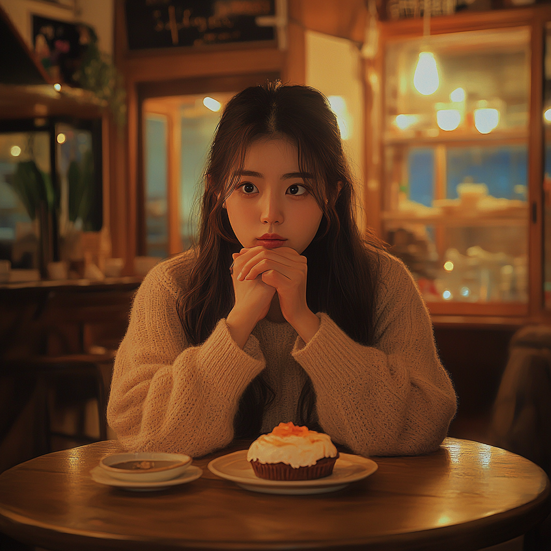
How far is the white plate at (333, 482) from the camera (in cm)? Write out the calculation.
Edge pixels: (208, 464), (376, 470)
Real span ≈ 25.1 cm
Span in the image = √((376 − 208)² + (470 − 464)²) = 168 px
Focal length ≈ 690 px
Depth = focal length × real span / span in the image = 690 × 25.1 / 168 = 103.1 cm
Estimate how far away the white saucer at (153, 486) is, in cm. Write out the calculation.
Edge pixels: (91, 476), (201, 475)
Real span ≈ 15.9 cm
Span in the image = √((201 − 91)² + (476 − 475)²) = 110 px
Depth = focal length × real span / span in the image = 690 × 15.9 / 110 = 99.7 cm
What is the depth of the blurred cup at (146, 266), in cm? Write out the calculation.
Edge pixels: (133, 259), (161, 259)
Real span ≈ 16.1 cm
Span in the image = 161 − 133 = 28 px
Depth = focal length × real span / span in the image = 690 × 16.1 / 28 = 396.8 cm
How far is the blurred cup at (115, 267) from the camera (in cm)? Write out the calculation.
Edge pixels: (104, 266), (123, 266)
Real span ≈ 10.4 cm
Span in the image = 123 − 104 = 19 px
Depth = focal length × real span / span in the image = 690 × 10.4 / 19 = 377.7 cm
